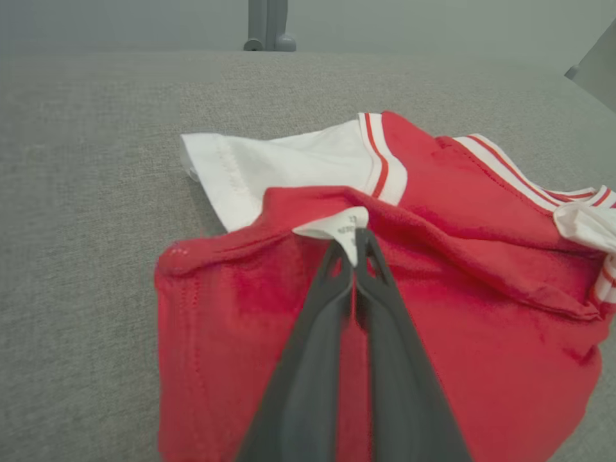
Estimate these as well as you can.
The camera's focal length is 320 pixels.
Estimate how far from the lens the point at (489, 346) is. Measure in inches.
approximately 5.8 inches
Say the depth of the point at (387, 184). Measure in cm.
approximately 15.7 centimeters
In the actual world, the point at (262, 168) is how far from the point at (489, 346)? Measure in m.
approximately 0.143 meters
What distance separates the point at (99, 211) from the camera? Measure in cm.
approximately 16.0 centimeters
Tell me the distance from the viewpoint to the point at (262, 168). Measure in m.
approximately 0.157 meters
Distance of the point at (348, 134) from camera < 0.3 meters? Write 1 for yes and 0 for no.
1
